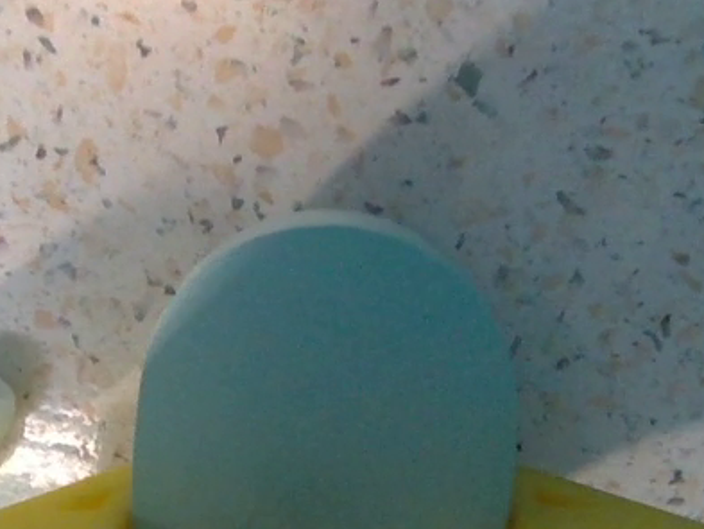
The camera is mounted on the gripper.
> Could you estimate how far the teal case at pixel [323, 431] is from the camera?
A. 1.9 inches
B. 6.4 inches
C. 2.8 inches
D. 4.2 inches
C
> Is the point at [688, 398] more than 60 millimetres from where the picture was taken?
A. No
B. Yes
B
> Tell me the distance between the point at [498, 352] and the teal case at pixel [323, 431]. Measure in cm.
2.0 centimetres.
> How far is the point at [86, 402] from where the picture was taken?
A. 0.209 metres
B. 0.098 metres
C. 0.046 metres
B
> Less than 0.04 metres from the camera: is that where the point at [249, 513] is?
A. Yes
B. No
B
